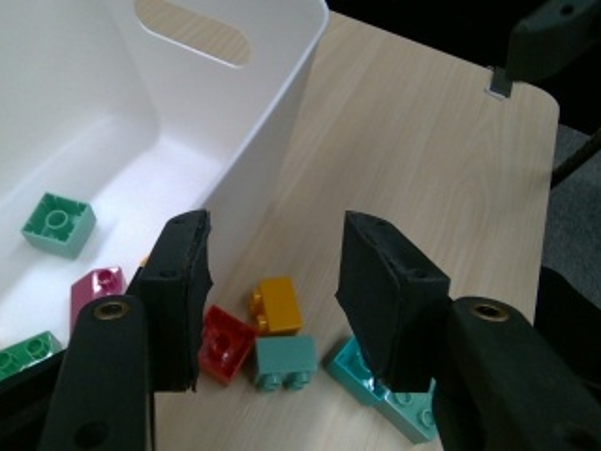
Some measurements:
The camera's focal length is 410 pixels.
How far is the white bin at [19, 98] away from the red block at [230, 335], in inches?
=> Around 8 inches, point to point.
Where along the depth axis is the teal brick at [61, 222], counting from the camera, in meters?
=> It's about 0.26 meters away.
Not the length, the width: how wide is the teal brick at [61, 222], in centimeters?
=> I'd estimate 4 centimeters.
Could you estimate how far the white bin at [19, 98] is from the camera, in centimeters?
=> That's 26 centimeters.
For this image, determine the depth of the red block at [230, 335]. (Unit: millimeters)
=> Estimated at 233 millimeters.
